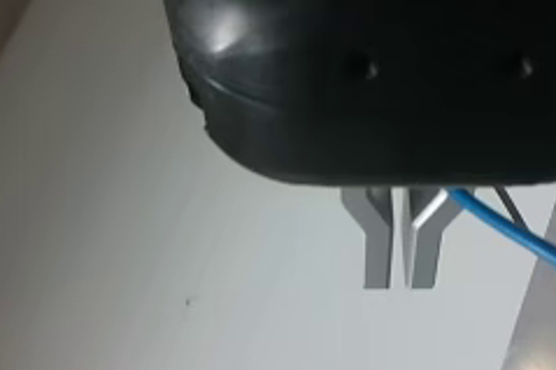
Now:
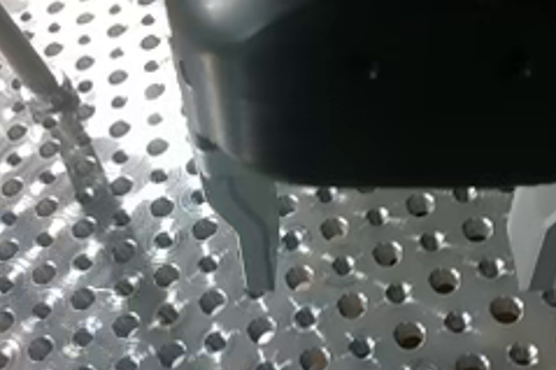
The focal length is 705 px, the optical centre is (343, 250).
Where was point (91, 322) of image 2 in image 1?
out of view
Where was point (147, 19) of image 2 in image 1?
out of view
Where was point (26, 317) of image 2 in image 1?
out of view
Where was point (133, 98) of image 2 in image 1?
out of view
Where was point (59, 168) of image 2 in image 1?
out of view
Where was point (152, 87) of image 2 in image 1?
out of view
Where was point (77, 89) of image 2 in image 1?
out of view
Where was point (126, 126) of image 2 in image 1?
out of view
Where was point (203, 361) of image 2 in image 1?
out of view
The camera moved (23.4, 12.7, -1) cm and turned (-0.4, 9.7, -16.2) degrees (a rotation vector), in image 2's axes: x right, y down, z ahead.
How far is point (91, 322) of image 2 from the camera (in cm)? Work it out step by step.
Match in image 1: out of view, so can't triangulate
Depth by eye ≈ 22.6 cm
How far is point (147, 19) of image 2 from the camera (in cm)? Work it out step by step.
Match in image 1: out of view, so can't triangulate
Depth by eye ≈ 29.9 cm
